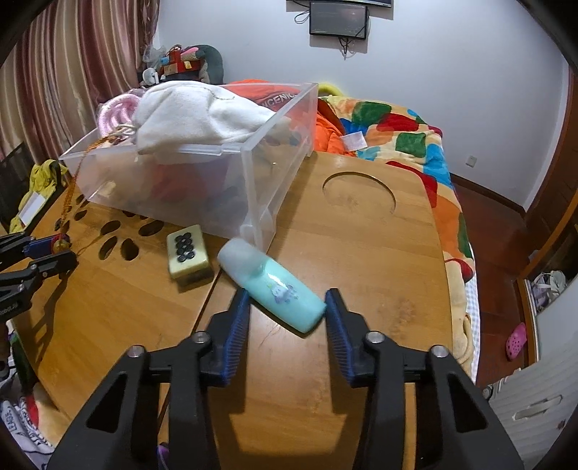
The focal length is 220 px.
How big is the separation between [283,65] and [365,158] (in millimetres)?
1369

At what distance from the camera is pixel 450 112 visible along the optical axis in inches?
43.96

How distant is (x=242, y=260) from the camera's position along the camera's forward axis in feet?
0.410

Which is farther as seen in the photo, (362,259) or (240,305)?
(362,259)

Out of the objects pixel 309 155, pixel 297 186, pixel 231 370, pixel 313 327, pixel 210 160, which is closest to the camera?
pixel 231 370

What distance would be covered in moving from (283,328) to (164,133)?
12.2cm

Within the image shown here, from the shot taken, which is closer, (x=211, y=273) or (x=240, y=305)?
(x=240, y=305)

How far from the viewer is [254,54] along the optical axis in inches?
51.36

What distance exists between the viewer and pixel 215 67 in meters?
1.352

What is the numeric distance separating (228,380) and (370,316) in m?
0.090

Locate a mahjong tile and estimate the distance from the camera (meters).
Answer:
[188,251], 0.127 meters

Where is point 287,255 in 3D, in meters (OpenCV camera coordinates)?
(0.002, 0.010, 0.149)

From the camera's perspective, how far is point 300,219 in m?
0.171

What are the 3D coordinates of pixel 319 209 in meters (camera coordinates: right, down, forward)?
(0.029, -0.025, 0.178)

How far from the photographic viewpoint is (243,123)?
12.7 centimetres

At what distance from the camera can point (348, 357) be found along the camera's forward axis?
7.0cm

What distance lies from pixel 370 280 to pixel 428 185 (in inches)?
18.07

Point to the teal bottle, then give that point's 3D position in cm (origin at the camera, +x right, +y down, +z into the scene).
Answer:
[278,287], at (-0.3, 2.6, 11.9)

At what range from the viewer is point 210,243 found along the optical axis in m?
0.154
